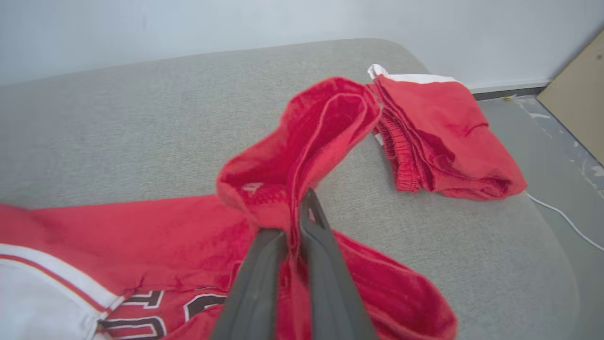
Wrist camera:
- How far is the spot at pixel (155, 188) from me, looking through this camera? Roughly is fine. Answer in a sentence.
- The spot at pixel (155, 188) sits 233 mm from the camera.
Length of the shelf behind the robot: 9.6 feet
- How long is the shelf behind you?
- 9.6 feet
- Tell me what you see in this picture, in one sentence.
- My gripper is at a bunched-up part of a red garment with white trim and dark, white-edged lettering, lying on a grey surface near another folded red cloth.
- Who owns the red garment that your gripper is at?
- I can't tell from the photo.
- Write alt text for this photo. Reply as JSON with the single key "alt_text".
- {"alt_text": "A dark gripper at a raised fold of a red garment on a grey surface, with a folded red cloth nearby."}
